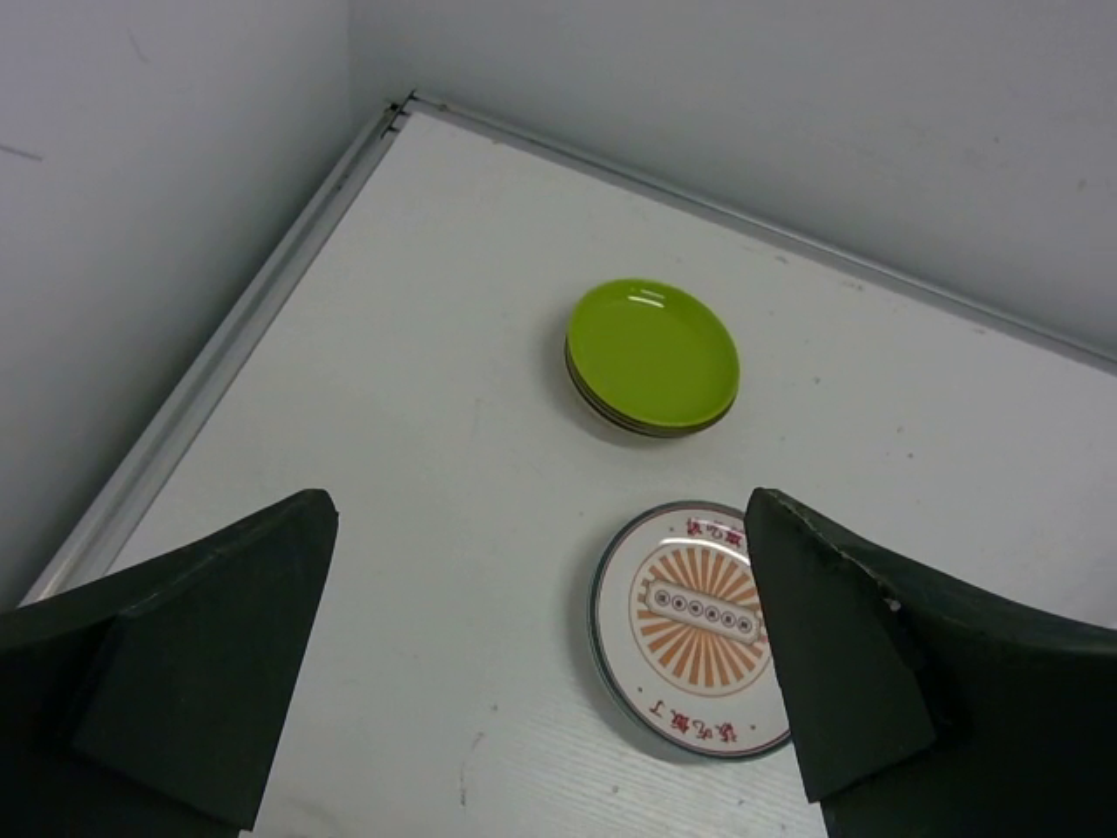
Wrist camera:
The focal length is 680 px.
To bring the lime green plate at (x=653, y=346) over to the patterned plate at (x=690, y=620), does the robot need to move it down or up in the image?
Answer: down
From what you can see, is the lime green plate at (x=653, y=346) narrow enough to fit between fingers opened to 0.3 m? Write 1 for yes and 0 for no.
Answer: 1
